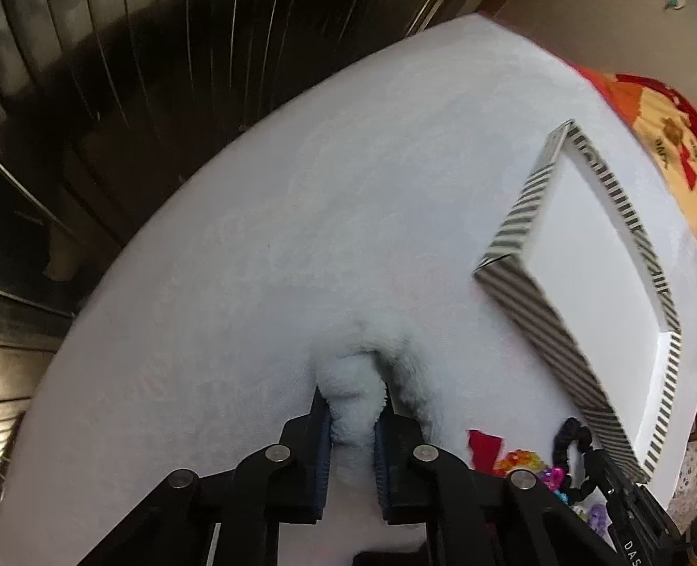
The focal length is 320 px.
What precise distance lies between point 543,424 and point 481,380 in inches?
2.86

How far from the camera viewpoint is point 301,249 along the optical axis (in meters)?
0.15

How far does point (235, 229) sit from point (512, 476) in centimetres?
14.5

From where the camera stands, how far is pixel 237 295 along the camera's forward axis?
0.449 feet

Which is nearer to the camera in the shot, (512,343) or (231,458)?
(231,458)

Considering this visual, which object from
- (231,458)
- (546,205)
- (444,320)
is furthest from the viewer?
(546,205)

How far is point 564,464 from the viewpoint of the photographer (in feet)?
0.54

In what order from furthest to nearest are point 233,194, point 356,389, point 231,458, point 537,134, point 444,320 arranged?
point 537,134
point 444,320
point 233,194
point 231,458
point 356,389

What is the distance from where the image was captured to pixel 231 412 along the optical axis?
0.12 m

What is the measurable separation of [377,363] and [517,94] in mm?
321

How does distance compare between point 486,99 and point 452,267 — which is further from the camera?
point 486,99

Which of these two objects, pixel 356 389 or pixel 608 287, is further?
pixel 608 287

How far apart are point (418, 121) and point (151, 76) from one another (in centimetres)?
19.8

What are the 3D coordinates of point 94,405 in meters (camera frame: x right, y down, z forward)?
(-0.118, 0.053, 0.104)

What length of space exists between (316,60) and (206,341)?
370 mm

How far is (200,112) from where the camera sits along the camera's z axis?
248 millimetres

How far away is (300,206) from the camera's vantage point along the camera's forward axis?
15.6 cm

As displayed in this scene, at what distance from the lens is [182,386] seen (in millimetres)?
120

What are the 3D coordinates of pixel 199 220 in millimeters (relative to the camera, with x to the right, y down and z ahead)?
(-71, -31, 138)

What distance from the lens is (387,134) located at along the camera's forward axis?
184mm

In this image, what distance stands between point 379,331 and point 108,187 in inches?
10.08

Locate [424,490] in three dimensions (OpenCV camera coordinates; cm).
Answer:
(1.8, 4.9, 6.2)

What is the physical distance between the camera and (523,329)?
0.18 meters
